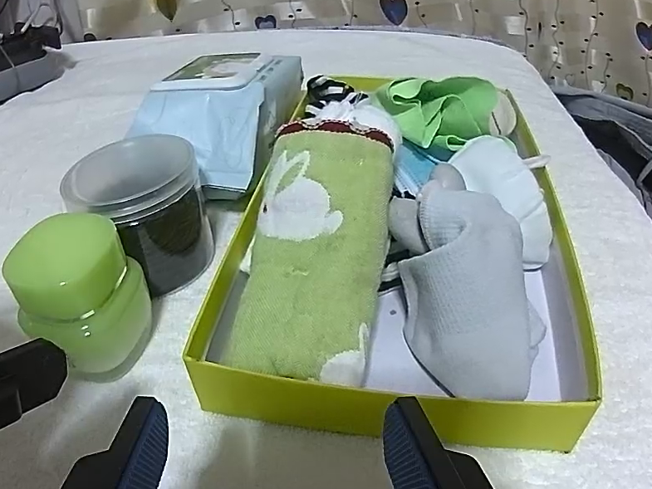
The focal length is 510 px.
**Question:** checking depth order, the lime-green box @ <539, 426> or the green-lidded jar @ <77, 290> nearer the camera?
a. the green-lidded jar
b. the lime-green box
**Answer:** b. the lime-green box

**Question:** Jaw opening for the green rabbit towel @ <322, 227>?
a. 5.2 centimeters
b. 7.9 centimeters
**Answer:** a. 5.2 centimeters

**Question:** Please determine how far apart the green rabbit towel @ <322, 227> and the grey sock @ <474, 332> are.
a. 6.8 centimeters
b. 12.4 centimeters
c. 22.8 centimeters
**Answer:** a. 6.8 centimeters

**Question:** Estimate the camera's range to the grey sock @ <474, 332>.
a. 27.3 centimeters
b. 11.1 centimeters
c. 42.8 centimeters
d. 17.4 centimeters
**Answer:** d. 17.4 centimeters

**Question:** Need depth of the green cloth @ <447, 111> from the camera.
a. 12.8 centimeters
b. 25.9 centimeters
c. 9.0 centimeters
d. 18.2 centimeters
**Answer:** b. 25.9 centimeters

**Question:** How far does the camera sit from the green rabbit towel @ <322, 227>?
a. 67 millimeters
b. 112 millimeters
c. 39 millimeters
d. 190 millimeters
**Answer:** d. 190 millimeters

